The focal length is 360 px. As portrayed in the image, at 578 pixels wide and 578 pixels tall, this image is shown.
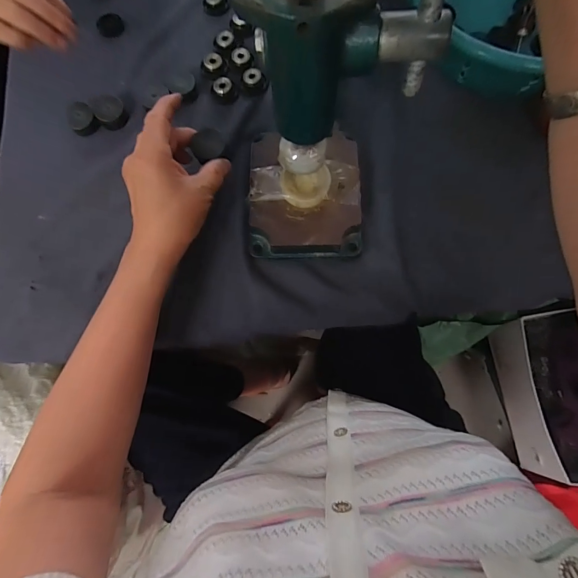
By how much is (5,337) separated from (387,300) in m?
0.383

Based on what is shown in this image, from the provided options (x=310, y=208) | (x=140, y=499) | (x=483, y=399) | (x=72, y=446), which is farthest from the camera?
(x=483, y=399)

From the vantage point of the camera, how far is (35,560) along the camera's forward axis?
9.36 inches

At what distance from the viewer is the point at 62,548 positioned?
0.250 meters

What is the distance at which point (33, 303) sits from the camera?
36.8 cm

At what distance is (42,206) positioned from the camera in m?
0.396

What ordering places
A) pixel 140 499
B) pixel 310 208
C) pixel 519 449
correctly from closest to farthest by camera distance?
pixel 310 208 → pixel 140 499 → pixel 519 449

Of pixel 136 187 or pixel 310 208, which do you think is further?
pixel 310 208

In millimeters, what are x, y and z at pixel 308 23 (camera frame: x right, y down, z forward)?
(10, -134, 182)

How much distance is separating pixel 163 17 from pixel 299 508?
0.573 meters

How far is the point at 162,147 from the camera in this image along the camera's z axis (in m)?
0.294

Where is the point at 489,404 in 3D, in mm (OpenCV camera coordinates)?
(439, 253, 792)

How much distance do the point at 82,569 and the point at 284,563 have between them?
0.546 ft

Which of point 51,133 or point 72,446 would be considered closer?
point 72,446

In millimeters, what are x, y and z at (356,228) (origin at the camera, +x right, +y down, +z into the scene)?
(70, -62, 371)

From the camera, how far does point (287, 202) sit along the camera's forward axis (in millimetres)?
355

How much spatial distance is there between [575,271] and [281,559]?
0.752 feet

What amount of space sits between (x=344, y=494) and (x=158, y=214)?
0.250m

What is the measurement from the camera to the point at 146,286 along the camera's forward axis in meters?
0.295

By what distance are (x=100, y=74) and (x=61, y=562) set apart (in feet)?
1.618

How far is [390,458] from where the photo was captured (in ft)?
0.857

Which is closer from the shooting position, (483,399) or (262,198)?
(262,198)

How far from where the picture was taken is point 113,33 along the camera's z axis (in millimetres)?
461
